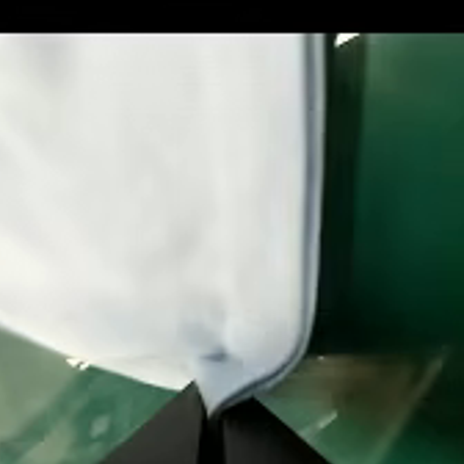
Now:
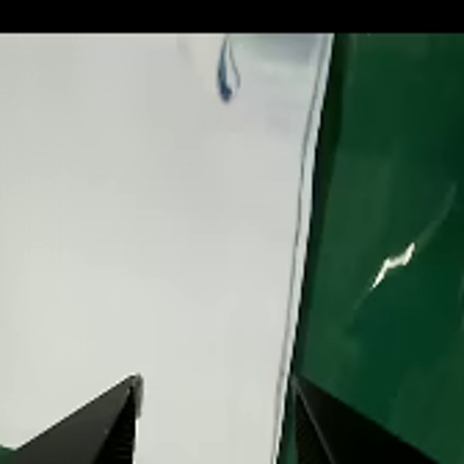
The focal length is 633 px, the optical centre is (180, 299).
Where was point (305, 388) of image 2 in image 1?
on the gripper
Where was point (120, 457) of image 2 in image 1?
on the gripper
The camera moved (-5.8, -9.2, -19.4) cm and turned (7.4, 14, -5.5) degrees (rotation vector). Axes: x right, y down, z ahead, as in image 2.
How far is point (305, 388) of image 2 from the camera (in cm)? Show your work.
Same point in image 1: it moves with the camera, so can't triangulate
Estimated depth: about 15.5 cm
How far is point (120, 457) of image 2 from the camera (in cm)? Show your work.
Same point in image 1: it moves with the camera, so can't triangulate
Estimated depth: about 14.6 cm
